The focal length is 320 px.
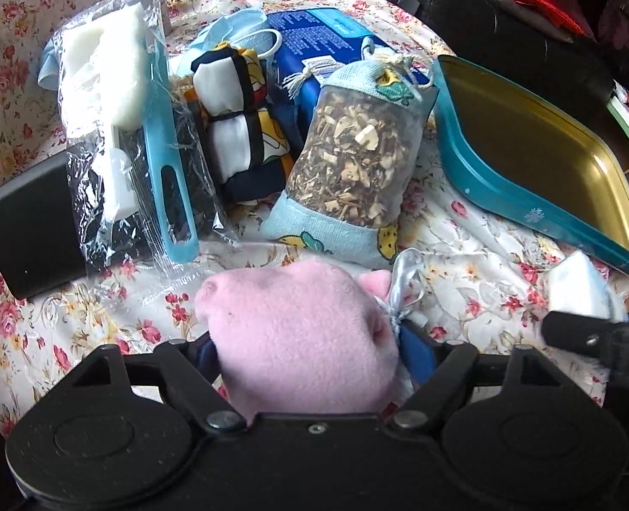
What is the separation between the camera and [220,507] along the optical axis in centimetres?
3.7

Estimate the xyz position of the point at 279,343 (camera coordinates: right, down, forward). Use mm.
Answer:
(-13, 32, 112)

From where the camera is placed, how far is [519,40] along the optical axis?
2.383 feet

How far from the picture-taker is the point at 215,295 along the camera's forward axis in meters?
0.122

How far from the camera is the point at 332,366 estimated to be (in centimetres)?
11.1

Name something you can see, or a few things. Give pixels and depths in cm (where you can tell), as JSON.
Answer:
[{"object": "blue box", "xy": [315, 37], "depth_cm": 19.7}, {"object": "bagged sponge brush", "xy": [136, 143], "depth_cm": 12.7}, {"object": "floral cloth", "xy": [464, 281], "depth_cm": 18.2}, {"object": "black block", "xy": [25, 225]}, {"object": "pink fleece pouch", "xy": [298, 336], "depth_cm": 11.4}]

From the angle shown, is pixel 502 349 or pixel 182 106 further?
pixel 502 349

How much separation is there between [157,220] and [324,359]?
0.092 meters

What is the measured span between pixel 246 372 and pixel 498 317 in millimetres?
155

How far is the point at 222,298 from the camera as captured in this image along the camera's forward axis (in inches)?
4.74

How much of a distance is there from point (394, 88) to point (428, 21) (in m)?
0.945

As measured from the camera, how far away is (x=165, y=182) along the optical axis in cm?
13.2

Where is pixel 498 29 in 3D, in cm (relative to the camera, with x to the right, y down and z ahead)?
(60.2, -74.1, 71.2)

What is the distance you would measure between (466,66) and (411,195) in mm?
216

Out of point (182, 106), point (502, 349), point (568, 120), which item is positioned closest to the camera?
point (182, 106)

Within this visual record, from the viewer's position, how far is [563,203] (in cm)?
24.1

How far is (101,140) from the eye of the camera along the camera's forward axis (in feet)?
0.379

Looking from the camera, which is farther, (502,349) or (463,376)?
(502,349)
